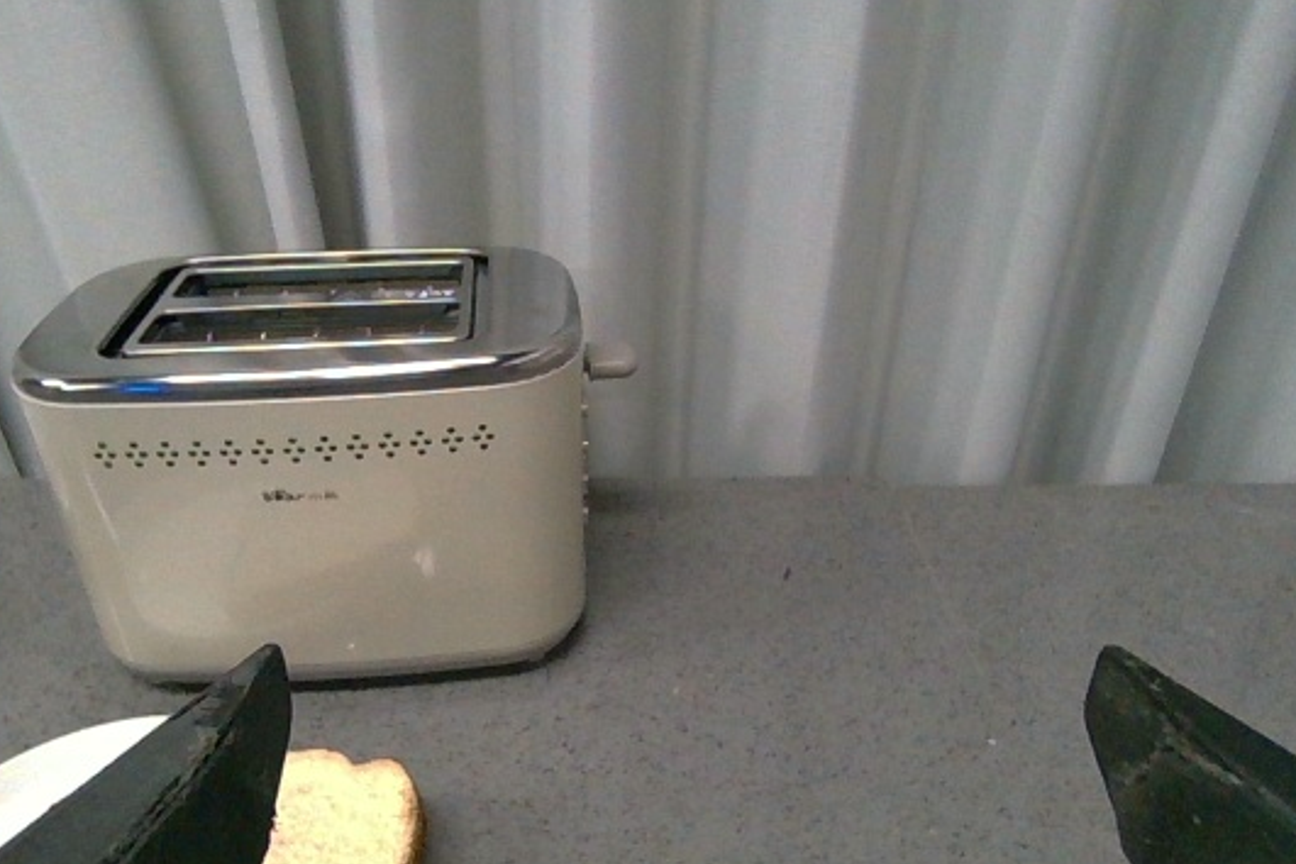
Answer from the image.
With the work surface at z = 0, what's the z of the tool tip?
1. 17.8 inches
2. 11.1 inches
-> 2
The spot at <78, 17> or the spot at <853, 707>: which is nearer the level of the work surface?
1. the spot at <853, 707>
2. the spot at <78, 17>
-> 1
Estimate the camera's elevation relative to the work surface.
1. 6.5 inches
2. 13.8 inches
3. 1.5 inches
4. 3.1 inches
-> 2
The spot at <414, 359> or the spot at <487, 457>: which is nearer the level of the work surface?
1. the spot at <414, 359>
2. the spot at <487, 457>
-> 2
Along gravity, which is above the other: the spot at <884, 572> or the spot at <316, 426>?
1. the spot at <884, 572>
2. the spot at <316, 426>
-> 2
